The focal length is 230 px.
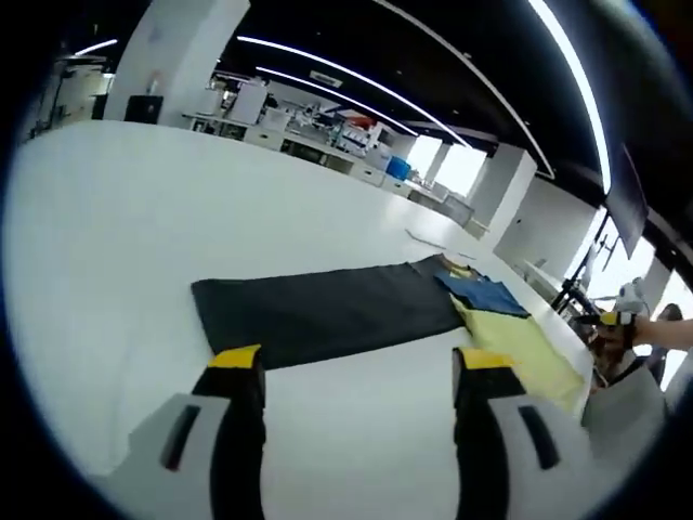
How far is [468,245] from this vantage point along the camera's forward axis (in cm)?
85.6

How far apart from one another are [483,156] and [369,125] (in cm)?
352.7

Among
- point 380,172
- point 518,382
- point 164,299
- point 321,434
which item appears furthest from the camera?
point 380,172

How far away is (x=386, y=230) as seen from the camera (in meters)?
0.518

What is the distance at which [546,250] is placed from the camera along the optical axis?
12.158 feet

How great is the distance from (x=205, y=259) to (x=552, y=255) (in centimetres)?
551.8

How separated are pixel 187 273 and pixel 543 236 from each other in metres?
5.652

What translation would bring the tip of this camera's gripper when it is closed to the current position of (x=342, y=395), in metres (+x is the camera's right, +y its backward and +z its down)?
(-0.007, -0.012, 0.049)

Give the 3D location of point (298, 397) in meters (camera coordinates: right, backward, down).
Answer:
(-0.037, -0.122, 0.092)

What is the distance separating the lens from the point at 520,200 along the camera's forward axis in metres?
3.882

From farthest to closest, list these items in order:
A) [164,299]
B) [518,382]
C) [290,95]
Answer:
[290,95], [164,299], [518,382]

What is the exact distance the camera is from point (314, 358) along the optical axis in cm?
15.6

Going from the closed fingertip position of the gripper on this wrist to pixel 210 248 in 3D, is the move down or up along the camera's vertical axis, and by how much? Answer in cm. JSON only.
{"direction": "up", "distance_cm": 5.5}

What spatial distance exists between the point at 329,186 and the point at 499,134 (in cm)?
500.4

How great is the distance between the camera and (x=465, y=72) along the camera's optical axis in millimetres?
2366

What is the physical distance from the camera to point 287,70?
459.0 cm

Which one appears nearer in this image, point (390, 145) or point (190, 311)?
point (190, 311)

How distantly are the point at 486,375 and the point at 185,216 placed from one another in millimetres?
328

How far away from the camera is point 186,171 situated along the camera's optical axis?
336 millimetres

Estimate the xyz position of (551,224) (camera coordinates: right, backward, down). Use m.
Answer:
(4.330, -3.653, -0.626)

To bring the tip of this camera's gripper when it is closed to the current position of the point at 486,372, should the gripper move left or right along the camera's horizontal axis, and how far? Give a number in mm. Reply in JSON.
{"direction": "right", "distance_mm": 62}

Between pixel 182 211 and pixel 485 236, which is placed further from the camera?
pixel 485 236

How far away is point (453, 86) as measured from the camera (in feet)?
9.826

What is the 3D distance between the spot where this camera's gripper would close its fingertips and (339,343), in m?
0.061

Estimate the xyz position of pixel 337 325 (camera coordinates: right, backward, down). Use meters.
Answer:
(-0.017, -0.198, 0.065)

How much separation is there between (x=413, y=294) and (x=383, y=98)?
6555 millimetres

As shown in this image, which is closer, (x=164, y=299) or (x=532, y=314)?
(x=164, y=299)
